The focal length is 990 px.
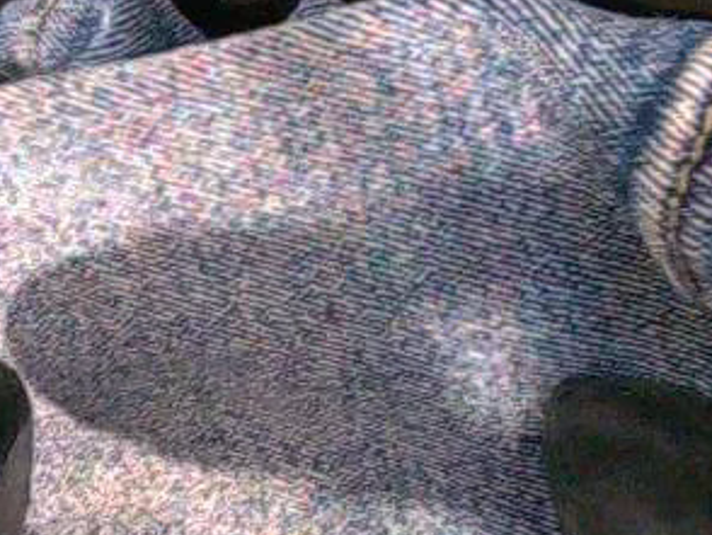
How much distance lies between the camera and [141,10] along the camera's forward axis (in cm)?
12.1

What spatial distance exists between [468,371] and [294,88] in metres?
0.038

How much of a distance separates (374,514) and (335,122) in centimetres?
4.5

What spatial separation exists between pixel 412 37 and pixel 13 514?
0.066m

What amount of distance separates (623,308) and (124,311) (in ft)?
0.184

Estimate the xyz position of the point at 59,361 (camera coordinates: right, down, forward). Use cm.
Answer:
(-3.6, 1.1, 11.5)

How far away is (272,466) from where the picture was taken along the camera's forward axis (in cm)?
11.5

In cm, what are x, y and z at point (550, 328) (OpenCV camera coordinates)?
(2.1, 0.7, 11.4)

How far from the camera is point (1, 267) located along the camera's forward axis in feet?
0.378

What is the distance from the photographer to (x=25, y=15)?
12.1 centimetres

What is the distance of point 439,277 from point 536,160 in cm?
1.6

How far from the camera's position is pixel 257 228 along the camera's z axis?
0.374 feet

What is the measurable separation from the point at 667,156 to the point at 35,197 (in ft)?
0.225

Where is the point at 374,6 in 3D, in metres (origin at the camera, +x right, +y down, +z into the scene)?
(0.002, -0.029, 0.112)

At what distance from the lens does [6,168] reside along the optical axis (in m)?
0.113

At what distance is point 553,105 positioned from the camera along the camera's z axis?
0.110 metres

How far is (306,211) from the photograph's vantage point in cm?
11.4

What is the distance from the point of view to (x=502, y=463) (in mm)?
114
